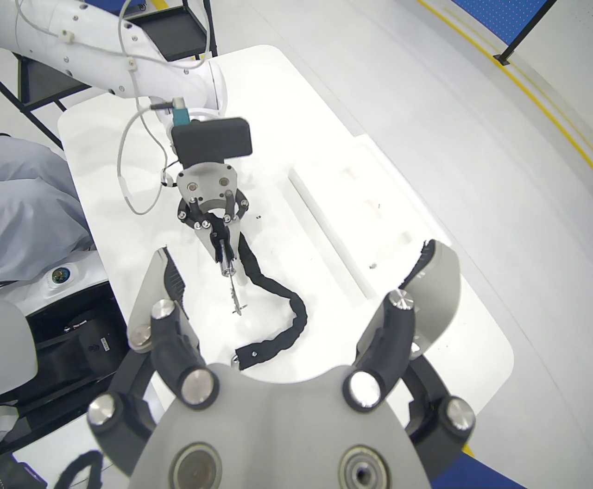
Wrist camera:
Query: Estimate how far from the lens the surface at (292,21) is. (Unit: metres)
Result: 1.510 meters.
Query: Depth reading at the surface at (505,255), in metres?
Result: 1.164 meters.
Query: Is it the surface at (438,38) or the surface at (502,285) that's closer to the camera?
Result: The surface at (502,285).
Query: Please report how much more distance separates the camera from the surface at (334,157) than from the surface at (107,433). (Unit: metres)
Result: 0.416 meters.
